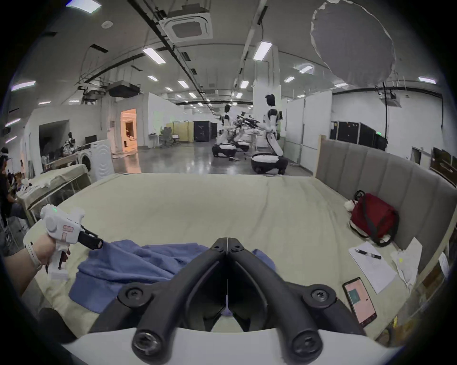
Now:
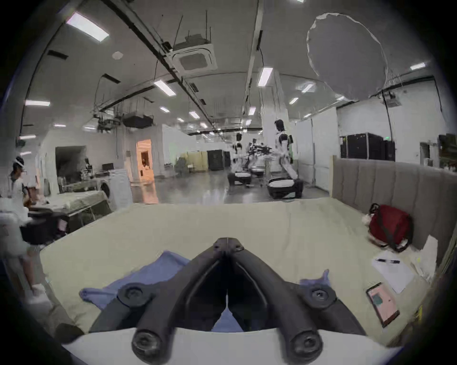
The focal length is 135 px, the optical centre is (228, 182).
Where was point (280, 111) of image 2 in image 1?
[273, 87]
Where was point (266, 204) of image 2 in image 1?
[248, 178]
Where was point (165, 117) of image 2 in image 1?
[152, 86]
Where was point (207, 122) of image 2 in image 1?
[196, 92]
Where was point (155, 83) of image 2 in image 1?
[144, 50]
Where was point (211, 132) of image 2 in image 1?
[199, 103]
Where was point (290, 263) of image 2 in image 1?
[262, 243]
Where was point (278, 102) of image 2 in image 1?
[273, 79]
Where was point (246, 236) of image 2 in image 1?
[219, 208]
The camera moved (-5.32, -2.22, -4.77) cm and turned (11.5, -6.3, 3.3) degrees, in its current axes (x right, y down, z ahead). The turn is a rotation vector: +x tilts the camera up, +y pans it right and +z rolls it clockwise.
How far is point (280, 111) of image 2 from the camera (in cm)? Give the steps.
Same point in image 1: (273, 87)
Lens distortion: too large to triangulate
Depth: about 526.8 cm
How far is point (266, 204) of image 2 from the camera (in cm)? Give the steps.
Same point in image 1: (248, 178)
Lens distortion: small
Without the rotation = (248, 178) rotated by (-11.5, 6.3, -3.3) degrees = (264, 204)
Shift in x = 264 - 266 = -2 px, too small to triangulate
Depth: about 102.8 cm
